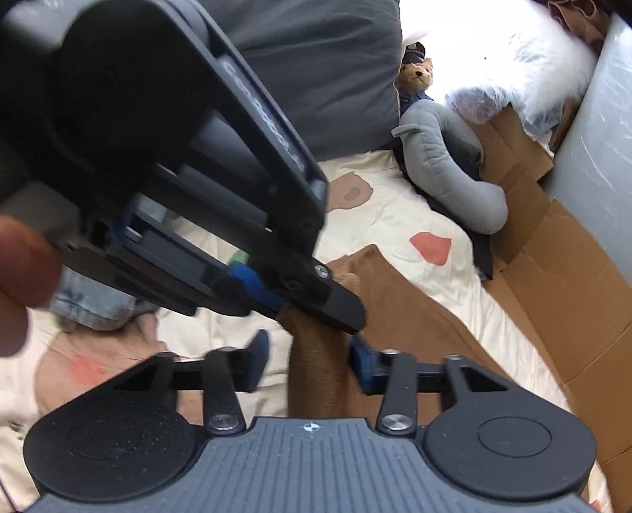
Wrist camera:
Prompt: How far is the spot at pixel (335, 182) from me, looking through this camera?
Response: Its depth is about 49.6 centimeters.

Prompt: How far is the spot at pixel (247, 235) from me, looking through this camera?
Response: Its depth is about 8.5 centimeters.

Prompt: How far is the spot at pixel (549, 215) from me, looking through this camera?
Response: Its depth is about 44.7 centimeters.

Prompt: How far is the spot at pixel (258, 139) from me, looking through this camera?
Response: Its depth is about 6.5 centimeters.

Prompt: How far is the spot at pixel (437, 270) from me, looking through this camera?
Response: Its depth is about 42.4 centimeters.

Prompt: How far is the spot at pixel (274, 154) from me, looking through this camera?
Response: Its depth is about 6.8 centimeters.

